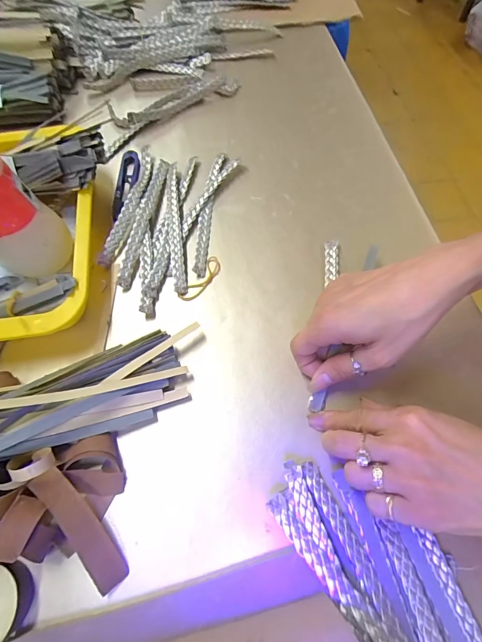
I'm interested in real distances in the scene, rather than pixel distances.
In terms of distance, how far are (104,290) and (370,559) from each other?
12.04 inches

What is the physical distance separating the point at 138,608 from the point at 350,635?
5.09 inches

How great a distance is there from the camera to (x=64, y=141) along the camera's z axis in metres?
0.341

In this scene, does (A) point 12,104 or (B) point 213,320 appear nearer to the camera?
(B) point 213,320

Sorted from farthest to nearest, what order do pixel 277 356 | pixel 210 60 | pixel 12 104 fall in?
pixel 210 60
pixel 12 104
pixel 277 356

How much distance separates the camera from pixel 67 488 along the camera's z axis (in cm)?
24.8

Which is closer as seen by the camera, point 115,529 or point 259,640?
point 259,640

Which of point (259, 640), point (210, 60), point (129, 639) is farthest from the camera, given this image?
point (210, 60)

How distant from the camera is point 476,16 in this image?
1.603 metres

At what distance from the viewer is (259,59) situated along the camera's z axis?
51.7 centimetres

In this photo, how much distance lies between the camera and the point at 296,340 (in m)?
0.283

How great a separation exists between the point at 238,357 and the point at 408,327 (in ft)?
0.453

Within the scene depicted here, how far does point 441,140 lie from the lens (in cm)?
158.8

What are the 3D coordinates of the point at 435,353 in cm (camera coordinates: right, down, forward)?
(16.7, 2.8, 30.5)

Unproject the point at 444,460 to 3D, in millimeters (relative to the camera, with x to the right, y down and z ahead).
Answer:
(122, 84, 214)

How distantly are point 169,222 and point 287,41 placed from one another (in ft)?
1.278

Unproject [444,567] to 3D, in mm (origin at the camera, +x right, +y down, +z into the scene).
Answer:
(132, 160, 232)

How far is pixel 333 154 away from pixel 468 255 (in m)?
0.249

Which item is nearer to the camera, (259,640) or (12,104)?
(259,640)

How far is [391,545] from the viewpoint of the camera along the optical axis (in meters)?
0.238

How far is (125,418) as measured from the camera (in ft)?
0.915

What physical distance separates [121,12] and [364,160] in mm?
447

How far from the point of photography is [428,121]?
1.648 m
